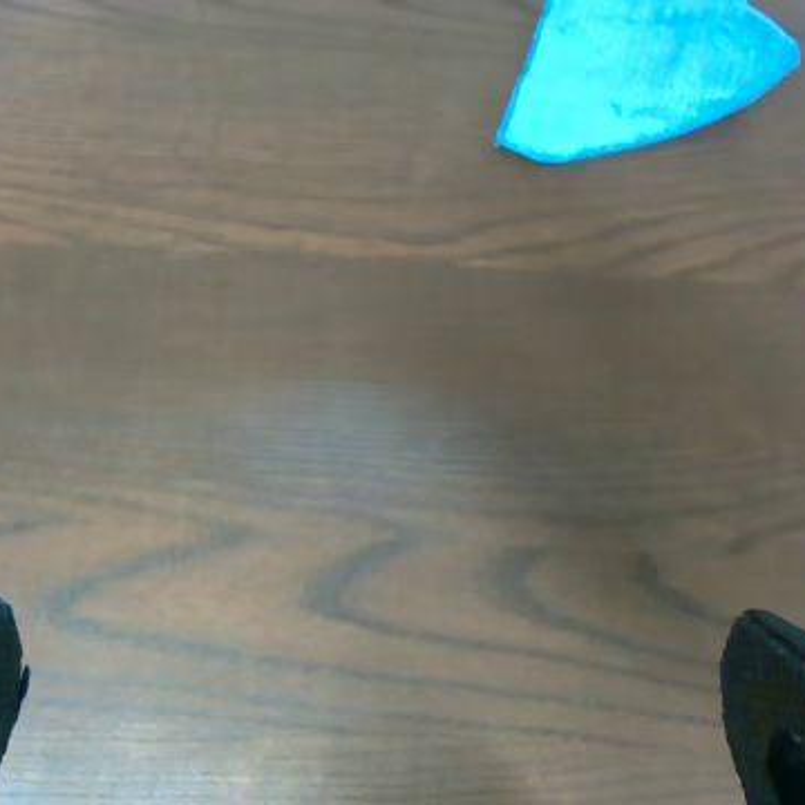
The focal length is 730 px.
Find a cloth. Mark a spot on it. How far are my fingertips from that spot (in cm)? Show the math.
Where the fingertips would meet: at (363, 665), depth ≈ 9.5 cm
Cloth: at (647, 68), depth ≈ 51.1 cm
Forward = object depth - fingertip depth = 51.1 - 9.5 = 41.6 cm
Right of the fingertips ≈ 20.0 cm
Down from the fingertips ≈ -26.9 cm
Straight-line distance = sqrt(forward^2 + right^2 + down^2) = sqrt(41.6^2 + 20.0^2 + (-26.9)^2) = 53.4 cm
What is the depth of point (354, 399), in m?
0.423
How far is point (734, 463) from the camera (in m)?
0.414
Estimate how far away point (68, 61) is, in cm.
53.0
